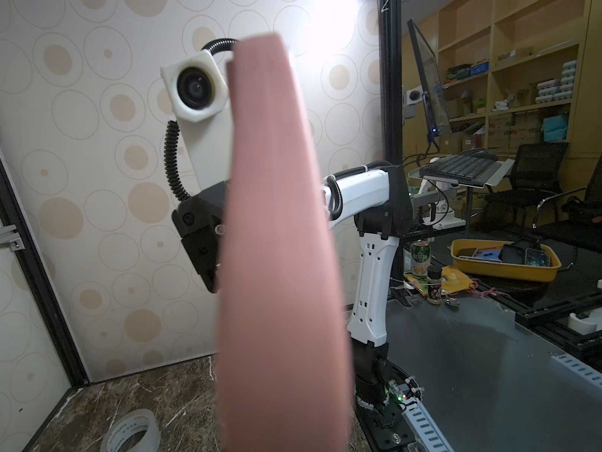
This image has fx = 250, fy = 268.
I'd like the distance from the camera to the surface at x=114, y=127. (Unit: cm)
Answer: Looks like 59.6 centimetres.
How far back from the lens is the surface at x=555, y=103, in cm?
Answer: I'd estimate 279.5 centimetres.
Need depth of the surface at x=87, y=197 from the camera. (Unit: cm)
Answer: It's 61.6 centimetres away.
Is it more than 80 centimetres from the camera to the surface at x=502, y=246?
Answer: Yes
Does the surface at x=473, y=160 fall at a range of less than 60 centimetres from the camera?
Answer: No
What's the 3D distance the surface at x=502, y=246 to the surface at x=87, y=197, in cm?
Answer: Roughly 157.5 centimetres.
